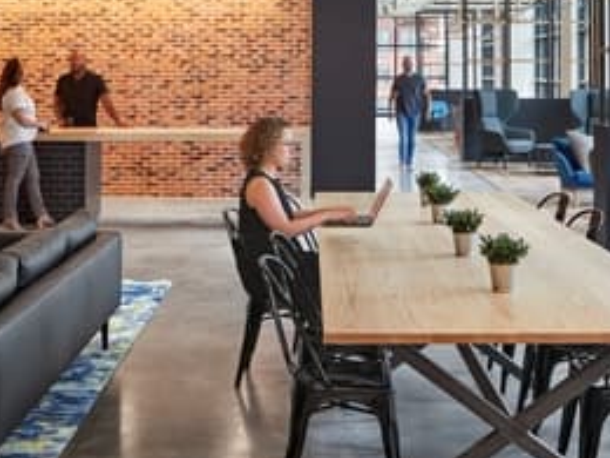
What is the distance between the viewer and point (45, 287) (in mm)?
5082

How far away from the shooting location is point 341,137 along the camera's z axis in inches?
556

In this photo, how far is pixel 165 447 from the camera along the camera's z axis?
501 centimetres

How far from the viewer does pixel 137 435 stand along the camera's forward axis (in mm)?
5157

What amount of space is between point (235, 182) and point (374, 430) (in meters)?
9.81

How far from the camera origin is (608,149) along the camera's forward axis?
1040 cm

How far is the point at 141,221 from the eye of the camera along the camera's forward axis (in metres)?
12.7

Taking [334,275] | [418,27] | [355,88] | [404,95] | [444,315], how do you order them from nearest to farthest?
[444,315]
[334,275]
[355,88]
[404,95]
[418,27]

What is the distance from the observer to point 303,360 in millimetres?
4616

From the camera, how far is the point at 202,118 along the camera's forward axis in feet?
48.5

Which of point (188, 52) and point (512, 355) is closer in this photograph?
point (512, 355)

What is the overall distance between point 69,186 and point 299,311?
7775mm

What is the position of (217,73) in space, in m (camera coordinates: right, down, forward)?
(-1.08, -1.89, 14.70)

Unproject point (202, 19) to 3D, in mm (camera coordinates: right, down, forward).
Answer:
(-1248, -2552, 14641)

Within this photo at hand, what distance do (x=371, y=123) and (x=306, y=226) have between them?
8695 millimetres

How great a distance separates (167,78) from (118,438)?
1003cm

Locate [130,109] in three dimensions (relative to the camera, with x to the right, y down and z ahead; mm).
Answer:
(-2164, -1477, 14811)

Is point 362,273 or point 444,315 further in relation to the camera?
point 362,273

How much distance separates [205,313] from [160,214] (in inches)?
220

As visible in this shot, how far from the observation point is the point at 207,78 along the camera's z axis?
1472cm

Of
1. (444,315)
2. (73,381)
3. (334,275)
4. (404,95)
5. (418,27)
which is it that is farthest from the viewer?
(418,27)

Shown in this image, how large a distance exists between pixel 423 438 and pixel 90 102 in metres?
8.05

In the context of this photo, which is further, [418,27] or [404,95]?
[418,27]
